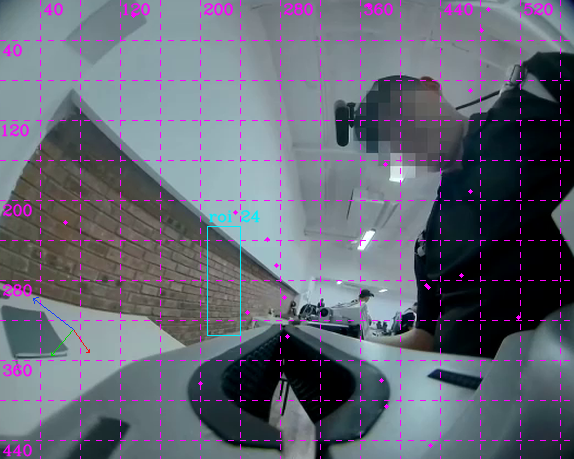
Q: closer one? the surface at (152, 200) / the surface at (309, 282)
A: the surface at (152, 200)
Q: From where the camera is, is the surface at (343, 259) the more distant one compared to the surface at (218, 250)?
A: yes
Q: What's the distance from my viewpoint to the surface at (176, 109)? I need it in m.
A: about 0.60 m
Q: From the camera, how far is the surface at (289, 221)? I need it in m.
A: about 2.73 m
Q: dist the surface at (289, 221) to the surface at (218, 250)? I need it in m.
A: about 1.59 m
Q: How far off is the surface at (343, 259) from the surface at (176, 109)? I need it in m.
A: about 5.21 m
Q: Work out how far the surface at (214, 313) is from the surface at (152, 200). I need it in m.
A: about 1.07 m
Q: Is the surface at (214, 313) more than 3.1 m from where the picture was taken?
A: no
